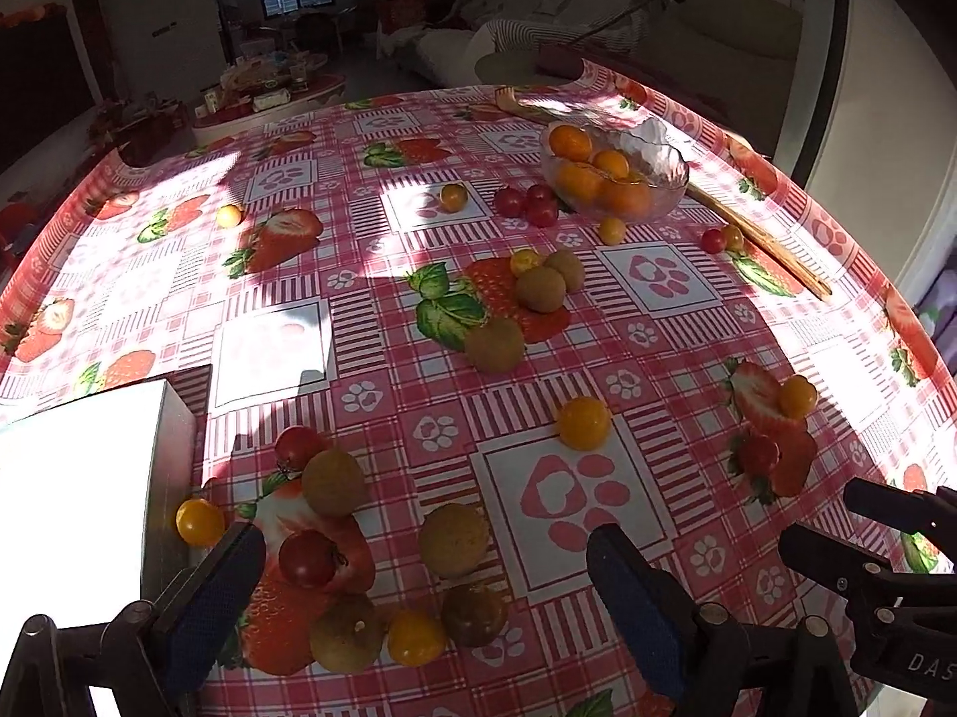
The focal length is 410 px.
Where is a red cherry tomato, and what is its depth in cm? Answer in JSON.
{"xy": [308, 559], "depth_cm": 13.7}
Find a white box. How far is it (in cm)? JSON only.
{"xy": [71, 488], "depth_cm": 13.7}
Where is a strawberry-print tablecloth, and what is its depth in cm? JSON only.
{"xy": [554, 420], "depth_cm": 18.1}
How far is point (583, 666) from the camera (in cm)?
12.3
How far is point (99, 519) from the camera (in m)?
0.13
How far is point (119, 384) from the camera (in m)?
0.22
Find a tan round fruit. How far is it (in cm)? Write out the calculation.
Position in the image: (454, 537)
Edges: (420, 557), (488, 523)
Span in pixels = √((488 - 420)² + (557 - 523)²) = 76 px
Actual span ≈ 2.6 cm
Distance = focal length × actual span / span in pixels = 410 × 2.6 / 76 = 14.0 cm
